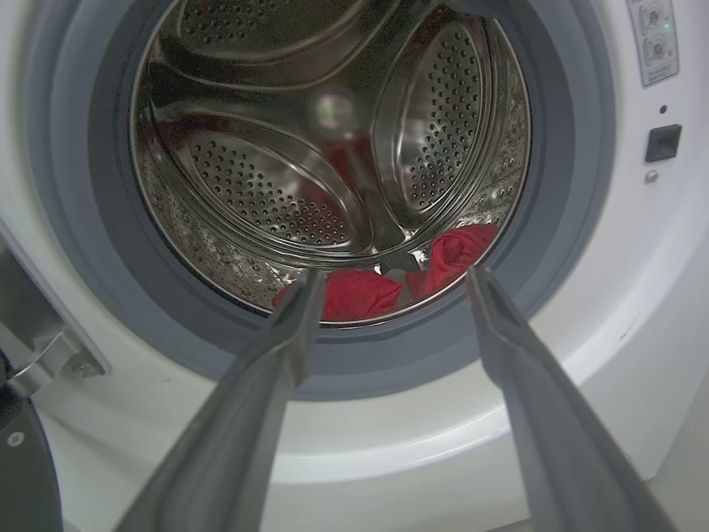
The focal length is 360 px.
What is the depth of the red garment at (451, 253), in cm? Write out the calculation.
True span ≈ 12.1 cm
Endpoints: (411, 292), (482, 224)
Span in the image = √((482 - 411)² + (292 - 224)²) = 98 px
Depth = focal length · true span / span in the image = 360 · 12.1 / 98 = 44.4 cm
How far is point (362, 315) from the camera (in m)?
0.424
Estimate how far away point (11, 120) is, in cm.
17.1
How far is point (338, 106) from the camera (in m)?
0.572
